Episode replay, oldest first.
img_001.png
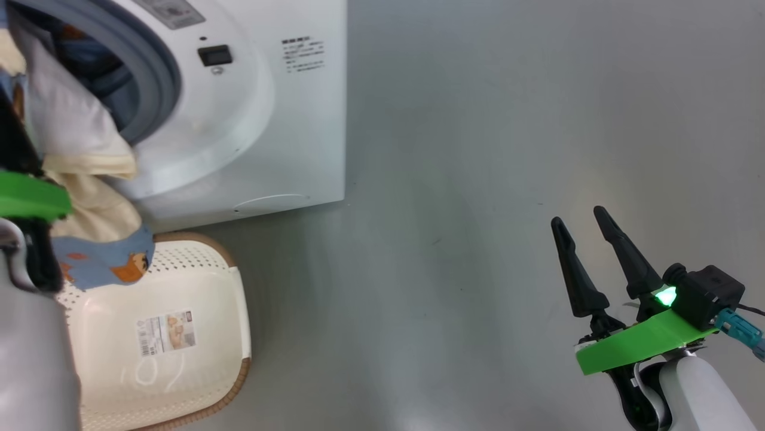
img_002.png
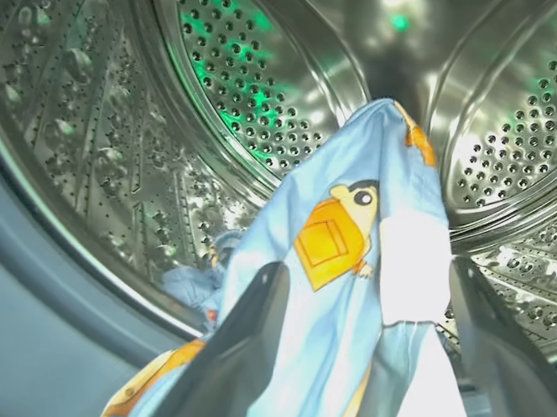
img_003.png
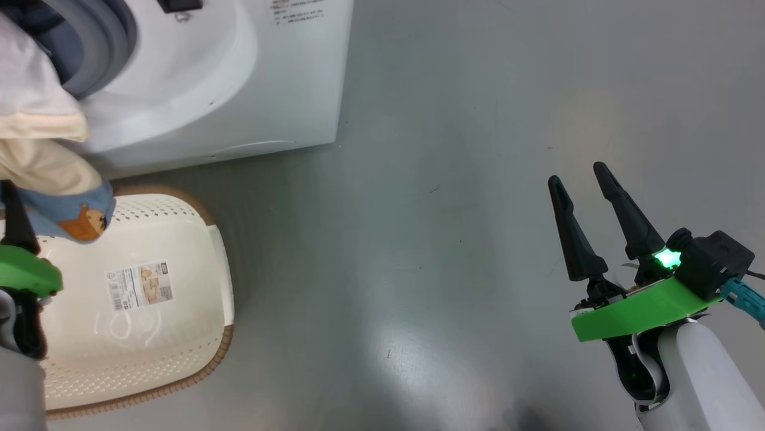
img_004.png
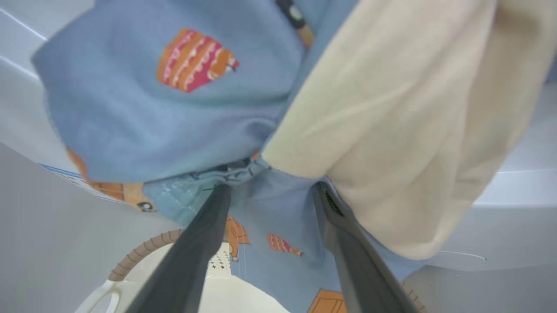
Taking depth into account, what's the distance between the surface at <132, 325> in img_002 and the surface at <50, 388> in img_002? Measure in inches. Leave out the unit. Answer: 1.6
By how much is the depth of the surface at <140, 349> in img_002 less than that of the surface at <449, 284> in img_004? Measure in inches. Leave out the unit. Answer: 4.3
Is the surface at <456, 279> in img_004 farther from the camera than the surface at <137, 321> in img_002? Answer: Yes
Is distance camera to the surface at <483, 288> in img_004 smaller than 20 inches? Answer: Yes
